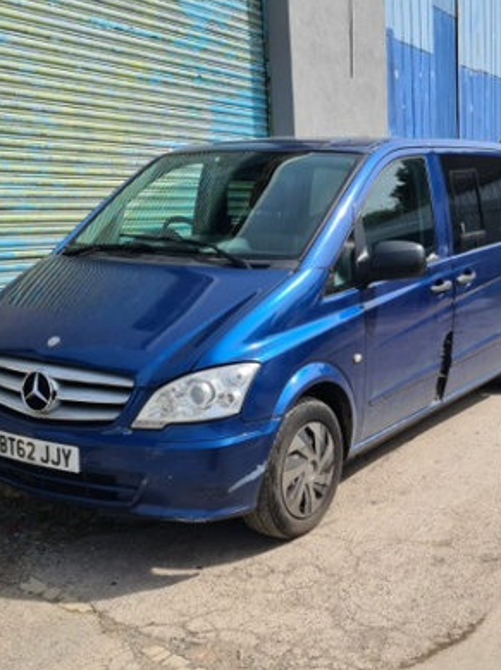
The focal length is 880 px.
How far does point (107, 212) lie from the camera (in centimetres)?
531

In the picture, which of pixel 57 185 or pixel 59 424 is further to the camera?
pixel 57 185

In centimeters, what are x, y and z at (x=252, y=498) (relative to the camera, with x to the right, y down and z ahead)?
(1, 72, 387)

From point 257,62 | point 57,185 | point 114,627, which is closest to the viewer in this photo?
point 114,627

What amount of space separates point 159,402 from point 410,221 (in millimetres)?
2147

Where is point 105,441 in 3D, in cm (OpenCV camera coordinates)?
(-60, 45, 373)

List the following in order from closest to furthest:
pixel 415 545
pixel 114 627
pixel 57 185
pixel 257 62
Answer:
pixel 114 627 < pixel 415 545 < pixel 57 185 < pixel 257 62

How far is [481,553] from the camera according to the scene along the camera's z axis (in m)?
4.07

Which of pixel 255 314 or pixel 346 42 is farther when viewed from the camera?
pixel 346 42

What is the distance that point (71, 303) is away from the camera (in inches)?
170

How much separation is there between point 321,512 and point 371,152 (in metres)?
2.02

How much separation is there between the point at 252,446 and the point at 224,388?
28cm

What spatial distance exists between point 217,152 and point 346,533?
239 centimetres

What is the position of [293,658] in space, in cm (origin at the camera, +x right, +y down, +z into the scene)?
(16, 122, 323)

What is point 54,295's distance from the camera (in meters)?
4.46

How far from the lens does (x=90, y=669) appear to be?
325 cm

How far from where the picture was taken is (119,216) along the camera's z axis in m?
5.21

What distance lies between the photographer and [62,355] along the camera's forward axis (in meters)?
3.95

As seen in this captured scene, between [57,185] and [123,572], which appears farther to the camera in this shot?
[57,185]

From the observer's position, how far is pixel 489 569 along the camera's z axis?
154 inches

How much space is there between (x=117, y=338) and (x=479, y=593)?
193 centimetres

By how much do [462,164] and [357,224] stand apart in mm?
1487

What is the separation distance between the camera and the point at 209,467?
3681 millimetres
